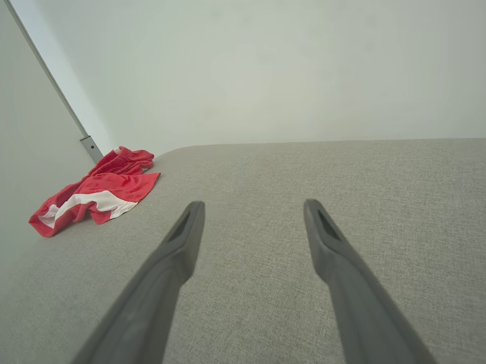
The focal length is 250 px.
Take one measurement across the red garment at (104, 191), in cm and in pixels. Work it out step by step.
True span ≈ 25.4 cm
Endpoints: (46, 236), (153, 155)
Span in the image = √((153 − 46)² + (236 − 155)²) = 134 px
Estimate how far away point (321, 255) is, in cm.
8.5
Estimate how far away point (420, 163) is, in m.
0.28
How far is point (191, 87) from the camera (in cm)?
72.1
